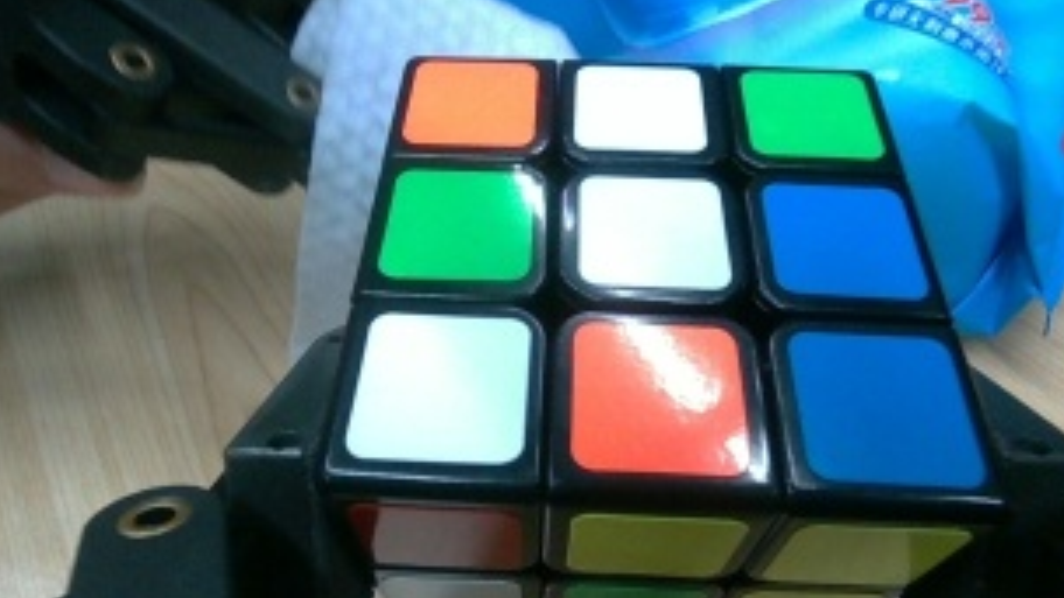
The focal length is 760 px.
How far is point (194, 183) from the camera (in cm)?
24.1
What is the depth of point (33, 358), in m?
0.196
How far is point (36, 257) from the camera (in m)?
0.220
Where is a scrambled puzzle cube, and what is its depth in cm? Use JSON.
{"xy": [659, 456], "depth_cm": 5.5}
